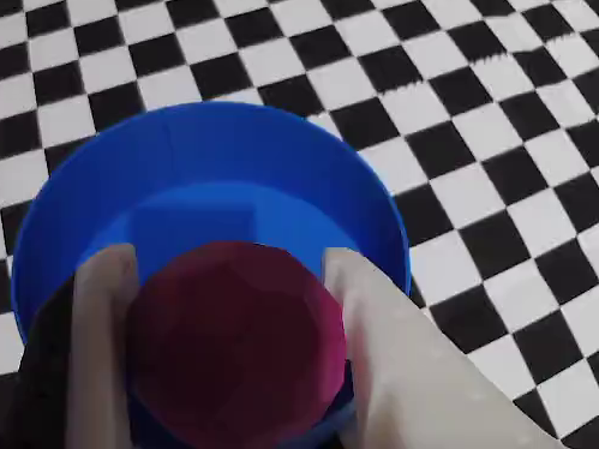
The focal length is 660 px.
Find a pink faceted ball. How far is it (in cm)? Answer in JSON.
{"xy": [237, 341], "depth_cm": 9.2}
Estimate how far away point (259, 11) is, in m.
0.270
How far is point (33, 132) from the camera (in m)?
0.237
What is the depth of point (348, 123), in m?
0.234
